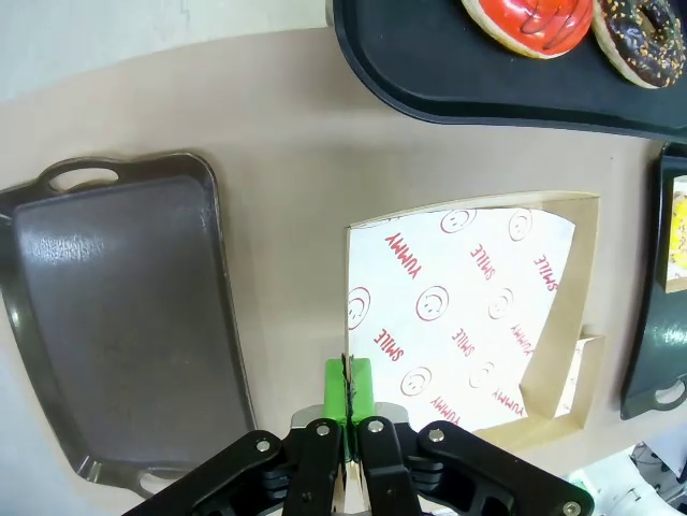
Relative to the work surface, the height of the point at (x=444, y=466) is 10.9 inches.
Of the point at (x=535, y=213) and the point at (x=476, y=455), the point at (x=476, y=455) is higher.
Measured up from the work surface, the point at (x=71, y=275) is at 0.0 inches.
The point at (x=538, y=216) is 7.4 inches above the work surface.
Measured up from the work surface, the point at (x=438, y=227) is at 7.7 inches.
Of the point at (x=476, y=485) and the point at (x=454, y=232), the point at (x=454, y=232) is lower.
